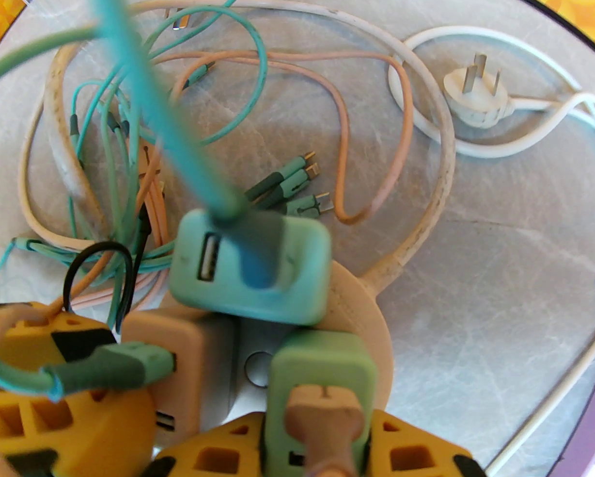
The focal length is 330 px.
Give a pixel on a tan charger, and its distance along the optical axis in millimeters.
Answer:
(184, 348), 74 millimeters

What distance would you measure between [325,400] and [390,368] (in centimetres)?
4.5

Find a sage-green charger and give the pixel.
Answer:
[321, 372]

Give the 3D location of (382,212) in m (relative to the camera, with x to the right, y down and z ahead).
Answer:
(0.040, -0.012, 0.152)

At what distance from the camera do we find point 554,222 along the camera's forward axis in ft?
0.477

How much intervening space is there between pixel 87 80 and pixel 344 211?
0.682 ft

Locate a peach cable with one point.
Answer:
(348,134)

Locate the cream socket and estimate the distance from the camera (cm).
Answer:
[365,319], 10.0 cm

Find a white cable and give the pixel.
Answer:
(491, 153)

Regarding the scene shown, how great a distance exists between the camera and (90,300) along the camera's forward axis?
0.491 feet

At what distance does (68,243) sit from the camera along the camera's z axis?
146 mm

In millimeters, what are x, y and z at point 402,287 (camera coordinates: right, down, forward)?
(50, 23, 147)

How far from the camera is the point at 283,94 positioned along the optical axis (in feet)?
0.534

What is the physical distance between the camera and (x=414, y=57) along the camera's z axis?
0.523ft

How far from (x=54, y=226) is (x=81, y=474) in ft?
0.596

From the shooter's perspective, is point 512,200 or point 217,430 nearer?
point 217,430

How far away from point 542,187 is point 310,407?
181mm

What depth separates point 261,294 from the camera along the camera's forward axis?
0.246 feet

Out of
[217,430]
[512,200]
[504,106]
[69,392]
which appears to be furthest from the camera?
[512,200]

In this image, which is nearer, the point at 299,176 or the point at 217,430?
the point at 217,430

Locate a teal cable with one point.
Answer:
(158, 109)

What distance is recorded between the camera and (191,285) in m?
0.077

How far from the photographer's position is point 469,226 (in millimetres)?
148
